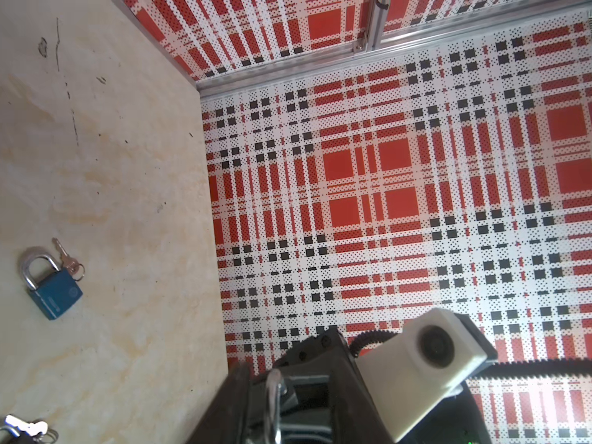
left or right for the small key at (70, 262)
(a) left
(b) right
a
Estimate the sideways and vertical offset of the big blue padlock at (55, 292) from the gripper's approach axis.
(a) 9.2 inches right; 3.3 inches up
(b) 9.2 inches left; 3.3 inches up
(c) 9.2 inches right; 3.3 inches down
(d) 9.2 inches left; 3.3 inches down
d
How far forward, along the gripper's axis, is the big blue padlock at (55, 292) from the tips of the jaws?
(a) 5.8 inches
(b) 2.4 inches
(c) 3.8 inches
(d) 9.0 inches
a
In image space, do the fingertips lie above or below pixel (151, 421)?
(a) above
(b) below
a
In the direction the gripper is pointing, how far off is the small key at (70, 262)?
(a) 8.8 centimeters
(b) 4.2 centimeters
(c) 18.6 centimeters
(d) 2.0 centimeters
c
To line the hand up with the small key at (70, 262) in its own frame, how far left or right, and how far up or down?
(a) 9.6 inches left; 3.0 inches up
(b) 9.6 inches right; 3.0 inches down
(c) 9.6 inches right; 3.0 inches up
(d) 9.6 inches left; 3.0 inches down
d
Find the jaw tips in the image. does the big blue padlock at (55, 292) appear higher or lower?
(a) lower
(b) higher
b
